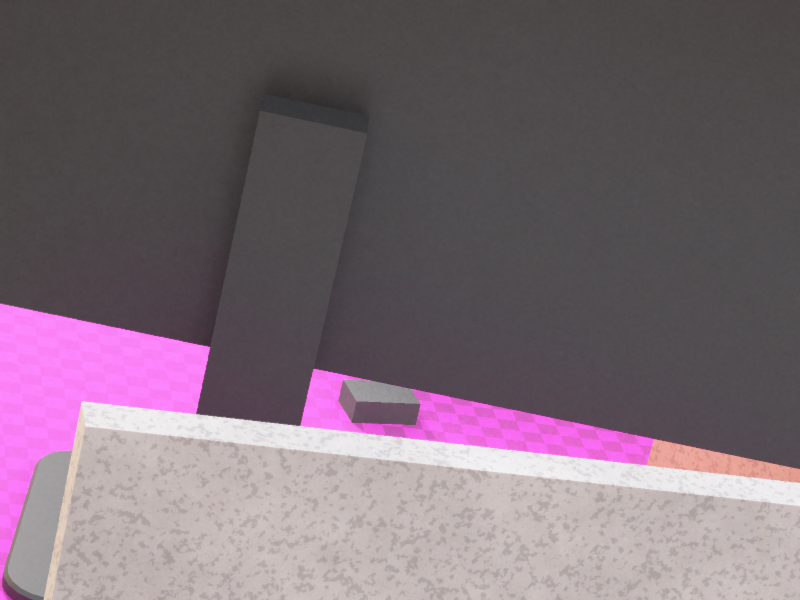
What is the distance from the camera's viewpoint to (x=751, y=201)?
1469mm

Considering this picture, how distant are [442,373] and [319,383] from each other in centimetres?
30.0

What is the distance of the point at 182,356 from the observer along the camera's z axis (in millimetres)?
1796

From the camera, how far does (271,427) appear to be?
1.114 meters

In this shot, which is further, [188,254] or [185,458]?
[188,254]

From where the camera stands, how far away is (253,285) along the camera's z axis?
1.465m

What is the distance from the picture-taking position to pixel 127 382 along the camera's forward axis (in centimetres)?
174.7

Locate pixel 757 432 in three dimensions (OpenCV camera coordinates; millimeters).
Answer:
(191, 71, 1523)

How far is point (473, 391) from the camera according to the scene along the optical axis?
4.977 feet

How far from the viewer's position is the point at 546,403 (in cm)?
151.9

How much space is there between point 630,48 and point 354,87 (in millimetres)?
141

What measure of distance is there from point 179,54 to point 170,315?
0.478 feet

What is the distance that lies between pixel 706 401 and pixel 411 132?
218mm

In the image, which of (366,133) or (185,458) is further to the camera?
(366,133)

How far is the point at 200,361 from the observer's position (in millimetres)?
1795

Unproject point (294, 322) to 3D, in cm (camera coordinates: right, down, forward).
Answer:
(-5.5, 1.2, 147.4)

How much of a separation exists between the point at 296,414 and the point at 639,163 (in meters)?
0.223

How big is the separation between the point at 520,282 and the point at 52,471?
0.994ft

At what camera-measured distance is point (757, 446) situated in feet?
5.008

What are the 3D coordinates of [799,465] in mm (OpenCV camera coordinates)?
(215, 89, 1530)

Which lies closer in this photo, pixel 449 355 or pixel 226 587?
pixel 226 587
